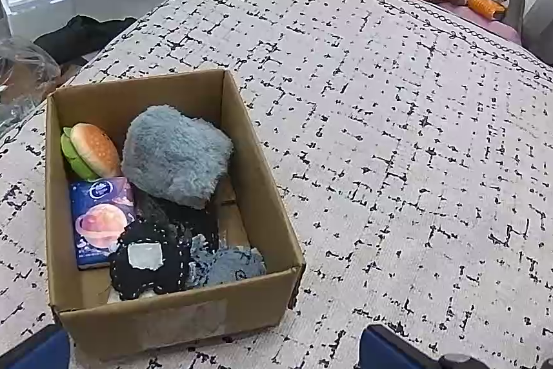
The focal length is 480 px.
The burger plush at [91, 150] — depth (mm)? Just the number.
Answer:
385
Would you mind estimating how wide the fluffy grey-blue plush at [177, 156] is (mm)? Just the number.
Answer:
84
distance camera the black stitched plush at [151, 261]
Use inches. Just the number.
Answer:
13
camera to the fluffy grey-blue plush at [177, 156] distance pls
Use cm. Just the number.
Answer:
36
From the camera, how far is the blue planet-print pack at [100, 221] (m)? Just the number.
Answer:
0.38
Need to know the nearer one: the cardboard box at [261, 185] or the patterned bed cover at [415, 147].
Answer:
cardboard box
